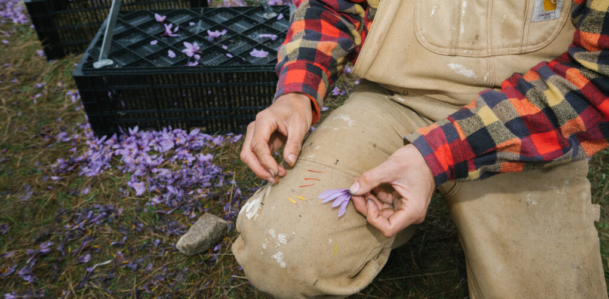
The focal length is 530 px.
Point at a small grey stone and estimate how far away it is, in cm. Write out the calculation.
Position in the image: (203, 235)
Opposite edges: (179, 250), (224, 220)
Apparent size = √((224 − 179)² + (250 − 220)²) = 54 px
Physical size ≈ 9.4 cm
Depth = focal length × physical size ÷ apparent size = 530 × 9.4 ÷ 54 = 92.3 cm
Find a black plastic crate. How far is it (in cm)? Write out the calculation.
Position in the image: (178, 82)
Opposite edges: (79, 89), (274, 55)
Apparent size = √((274 − 79)² + (89 − 55)²) = 198 px
Physical size ≈ 42.3 cm
Depth = focal length × physical size ÷ apparent size = 530 × 42.3 ÷ 198 = 113.2 cm
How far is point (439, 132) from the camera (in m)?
0.639
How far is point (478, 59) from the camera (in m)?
0.696
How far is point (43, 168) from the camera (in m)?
1.105
